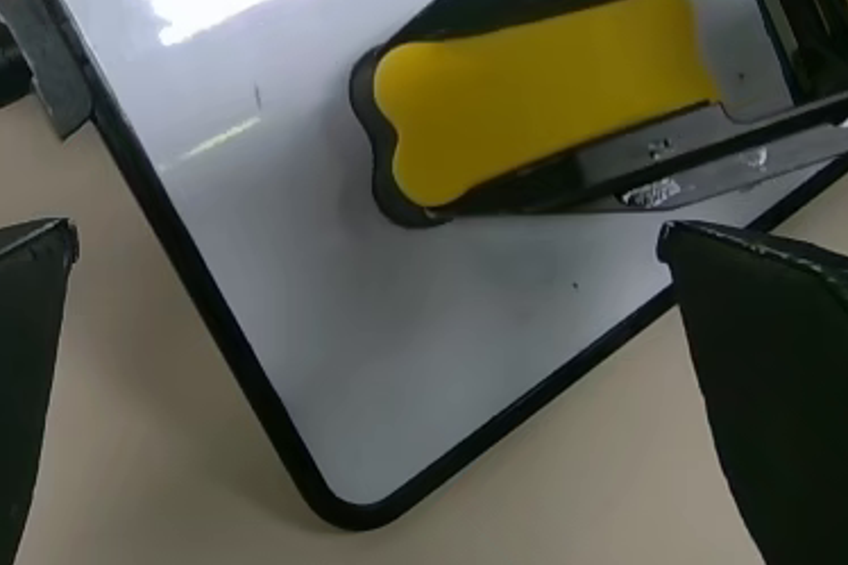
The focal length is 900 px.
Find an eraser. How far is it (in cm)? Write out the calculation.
Pixel: (547, 91)
Endpoints: (374, 144), (700, 59)
Apparent span = sqrt((700 - 374)^2 + (144 - 59)^2) = 337 px
True span: about 5.8 cm
Depth = focal length * true span / apparent span = 900 * 5.8 / 337 = 15.5 cm
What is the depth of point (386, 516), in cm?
16.2
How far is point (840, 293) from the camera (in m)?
0.074
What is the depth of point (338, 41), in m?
0.160
